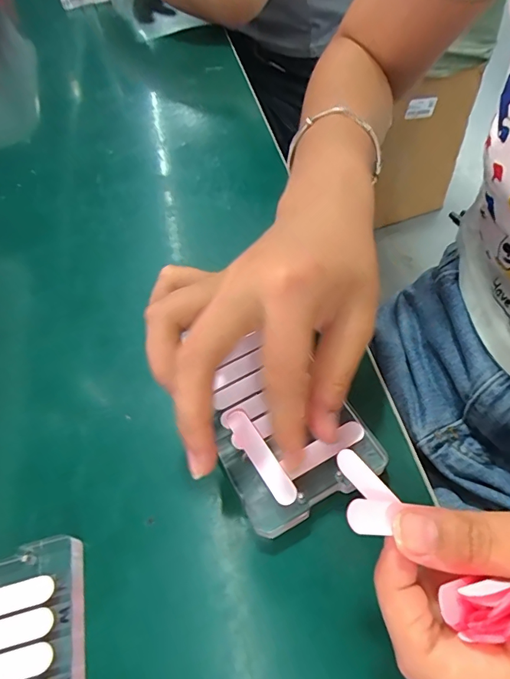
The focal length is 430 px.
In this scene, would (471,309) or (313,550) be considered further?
(471,309)

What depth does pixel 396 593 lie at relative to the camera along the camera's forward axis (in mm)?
134

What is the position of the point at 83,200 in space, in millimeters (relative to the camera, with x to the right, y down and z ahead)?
(-138, -112, 346)

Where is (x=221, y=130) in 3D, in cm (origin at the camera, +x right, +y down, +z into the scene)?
(-3.1, -19.0, 39.1)

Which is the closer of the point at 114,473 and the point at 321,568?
the point at 321,568

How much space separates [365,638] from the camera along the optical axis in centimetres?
16.8

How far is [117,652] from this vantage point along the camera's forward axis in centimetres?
17.2

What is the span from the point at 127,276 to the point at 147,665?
219 millimetres

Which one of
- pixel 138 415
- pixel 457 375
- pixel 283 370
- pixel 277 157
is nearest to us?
pixel 283 370

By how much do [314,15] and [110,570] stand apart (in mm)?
744

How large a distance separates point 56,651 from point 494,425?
27.1cm

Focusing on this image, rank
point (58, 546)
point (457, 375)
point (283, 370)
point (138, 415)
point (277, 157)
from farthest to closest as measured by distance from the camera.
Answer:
point (277, 157) → point (457, 375) → point (138, 415) → point (58, 546) → point (283, 370)

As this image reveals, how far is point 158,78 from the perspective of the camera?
44.8 cm

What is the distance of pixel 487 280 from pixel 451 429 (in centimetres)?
11.0

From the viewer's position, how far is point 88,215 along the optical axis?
0.333 m

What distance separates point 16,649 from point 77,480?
69 millimetres

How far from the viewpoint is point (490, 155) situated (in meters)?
0.230

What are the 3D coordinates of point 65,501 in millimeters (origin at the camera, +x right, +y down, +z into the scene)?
(-91, 78, 207)

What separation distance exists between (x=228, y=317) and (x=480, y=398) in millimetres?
205

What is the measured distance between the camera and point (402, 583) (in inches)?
5.30

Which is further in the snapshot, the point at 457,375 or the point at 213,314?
the point at 457,375

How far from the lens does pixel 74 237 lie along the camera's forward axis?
31.8cm

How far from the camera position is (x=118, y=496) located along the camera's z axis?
0.206 metres
